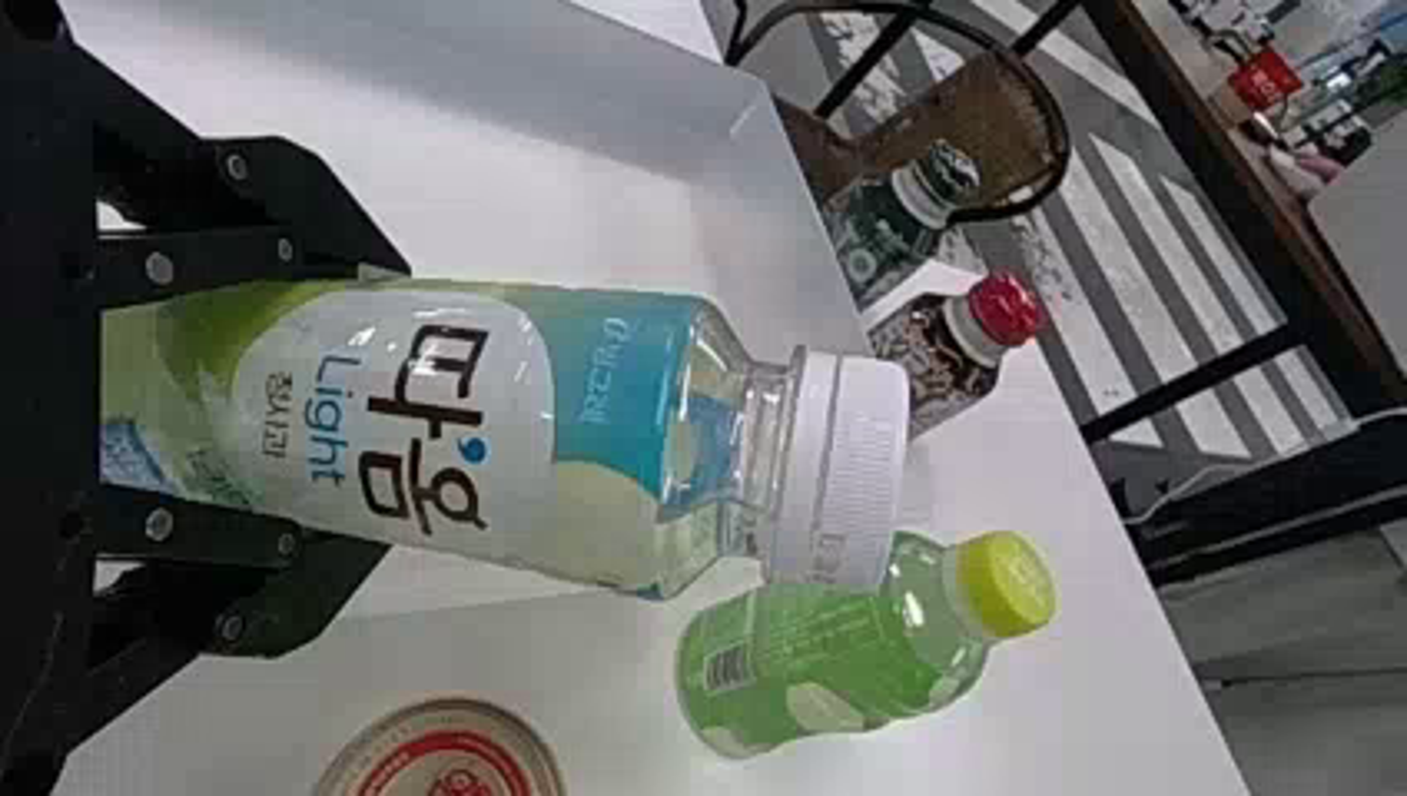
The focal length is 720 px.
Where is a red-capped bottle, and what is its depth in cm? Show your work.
Position in the image: (950, 336)
Opposite edges: (933, 295), (988, 393)
Span in pixels = sqrt((988 - 933)^2 + (393 - 295)^2) = 112 px
True span: about 5.8 cm
Depth = focal length * true span / span in pixels = 720 * 5.8 / 112 = 37.3 cm
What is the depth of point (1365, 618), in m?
1.098
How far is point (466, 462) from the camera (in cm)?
10.9
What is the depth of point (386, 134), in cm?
35.4
